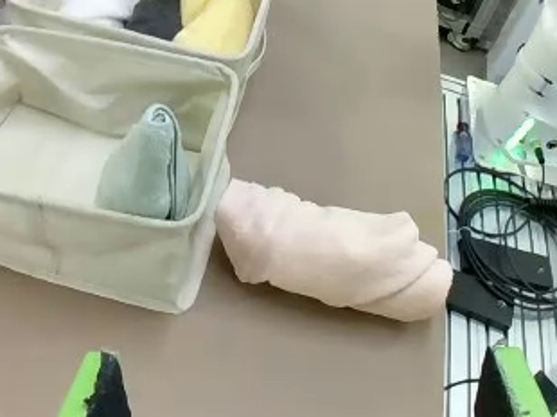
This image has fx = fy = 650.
In image terms, the vertical direction the pale pink rolled towel at x=335, y=257 must move to reach the grey-teal cone towel at x=146, y=166 is up.
Moving the pale pink rolled towel at x=335, y=257 over to the grey-teal cone towel at x=146, y=166 requires a horizontal shift in the frame to the left.
